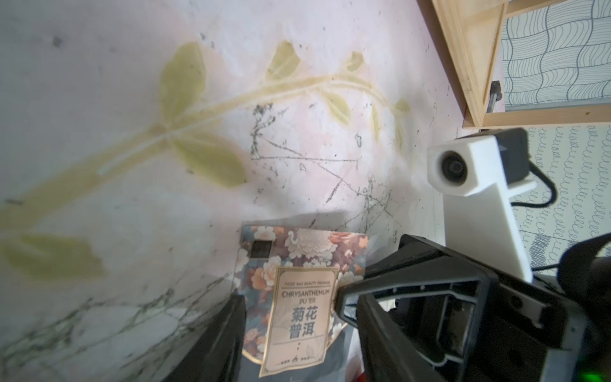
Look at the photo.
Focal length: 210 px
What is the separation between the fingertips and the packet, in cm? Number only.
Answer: 1.9
